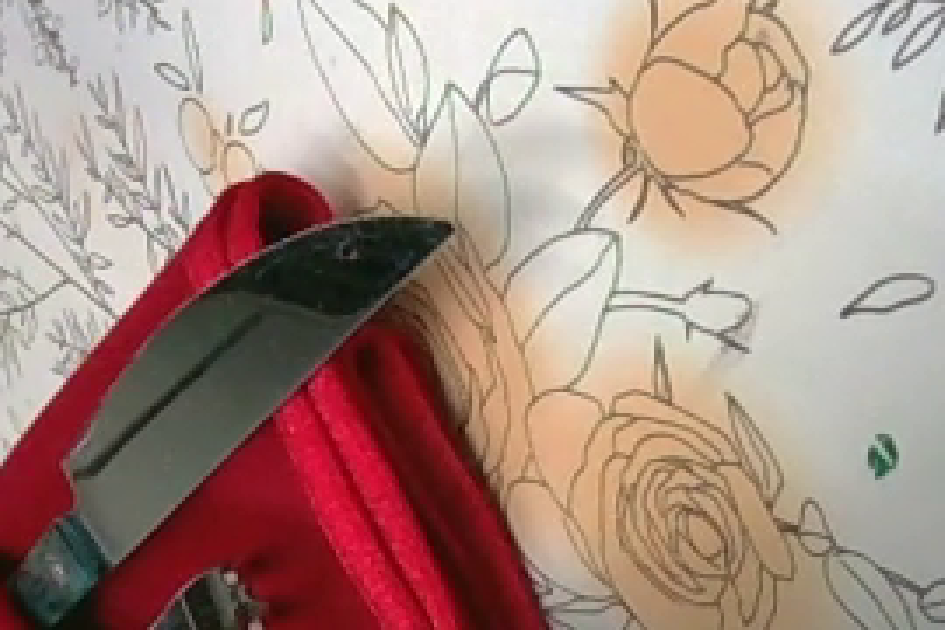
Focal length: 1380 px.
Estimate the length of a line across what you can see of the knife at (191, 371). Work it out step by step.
Actual span ≈ 1.6 cm
Edge pixels: (153, 333), (249, 429)
Span in pixels = √((249 − 153)² + (429 − 333)²) = 136 px
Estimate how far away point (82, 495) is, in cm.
19.2
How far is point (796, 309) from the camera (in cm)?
11.1
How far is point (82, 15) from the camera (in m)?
0.191
